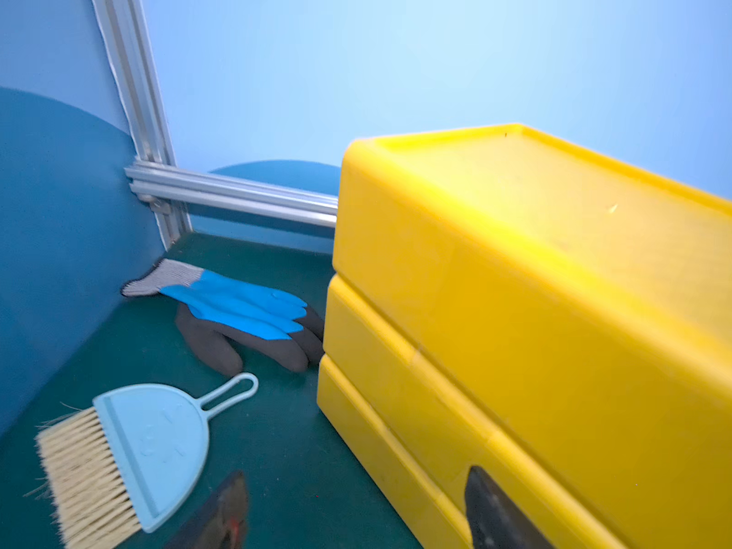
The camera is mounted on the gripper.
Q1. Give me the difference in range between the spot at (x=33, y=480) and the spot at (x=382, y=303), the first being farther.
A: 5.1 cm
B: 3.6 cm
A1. B: 3.6 cm

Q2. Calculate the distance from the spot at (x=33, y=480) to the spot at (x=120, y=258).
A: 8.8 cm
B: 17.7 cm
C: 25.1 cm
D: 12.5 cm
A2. C: 25.1 cm

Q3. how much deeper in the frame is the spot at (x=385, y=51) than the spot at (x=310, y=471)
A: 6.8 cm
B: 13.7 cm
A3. B: 13.7 cm

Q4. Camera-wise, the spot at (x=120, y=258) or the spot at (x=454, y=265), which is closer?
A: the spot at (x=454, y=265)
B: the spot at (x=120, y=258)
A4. A: the spot at (x=454, y=265)

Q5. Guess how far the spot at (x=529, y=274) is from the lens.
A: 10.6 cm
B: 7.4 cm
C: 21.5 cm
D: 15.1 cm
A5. A: 10.6 cm

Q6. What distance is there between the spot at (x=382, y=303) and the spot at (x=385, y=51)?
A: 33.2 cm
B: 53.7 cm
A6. A: 33.2 cm

